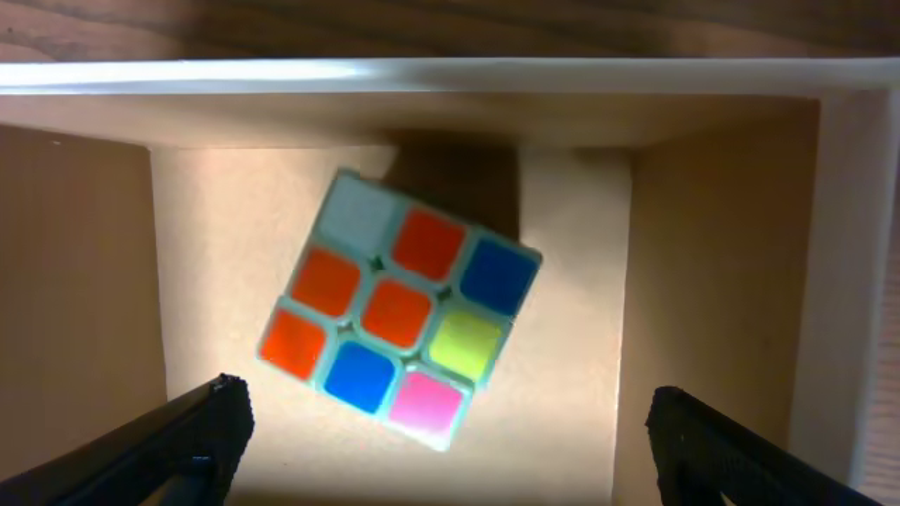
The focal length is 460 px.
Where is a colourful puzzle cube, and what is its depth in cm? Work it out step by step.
Location: (398, 309)
Opposite edges: (298, 263), (498, 356)
Size in the image = √((498 - 298)² + (356 - 263)²) = 221 px
True size ≈ 5.6 cm
Depth = focal length × true size / size in the image = 460 × 5.6 / 221 = 11.7 cm
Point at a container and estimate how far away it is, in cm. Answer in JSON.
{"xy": [421, 73], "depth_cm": 7.3}
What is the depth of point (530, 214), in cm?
16.8
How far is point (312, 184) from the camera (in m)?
0.17
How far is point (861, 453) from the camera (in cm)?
7.2
